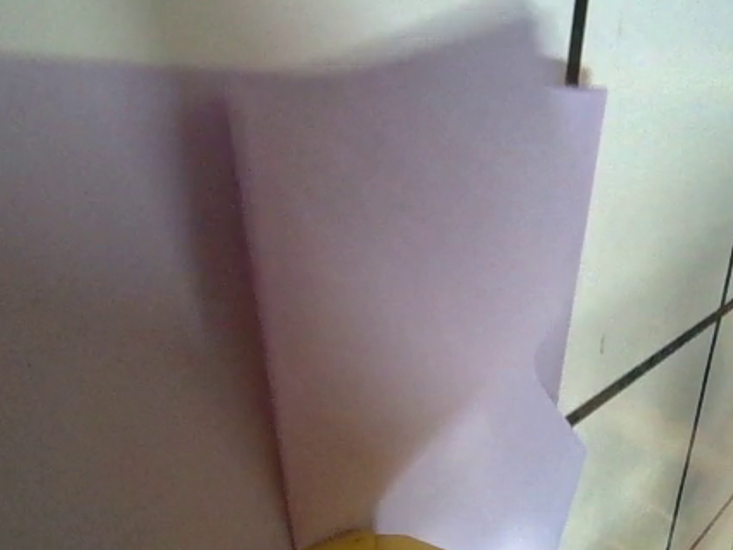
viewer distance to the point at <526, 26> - 9 cm
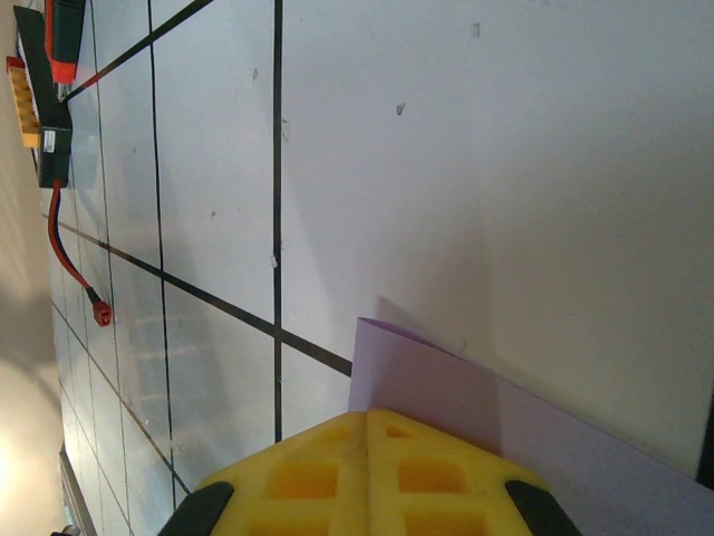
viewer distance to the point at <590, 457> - 6 cm
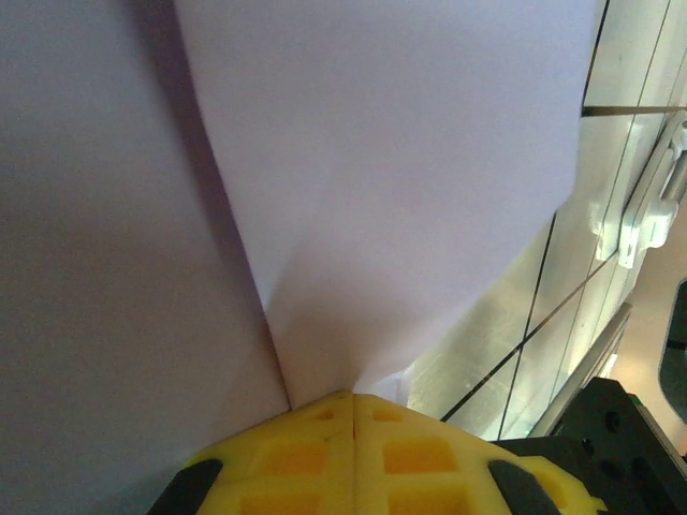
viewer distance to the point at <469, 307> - 13 cm
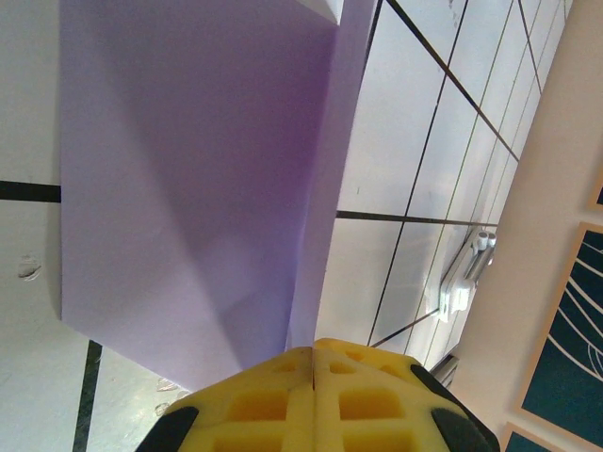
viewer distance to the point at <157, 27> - 9 cm
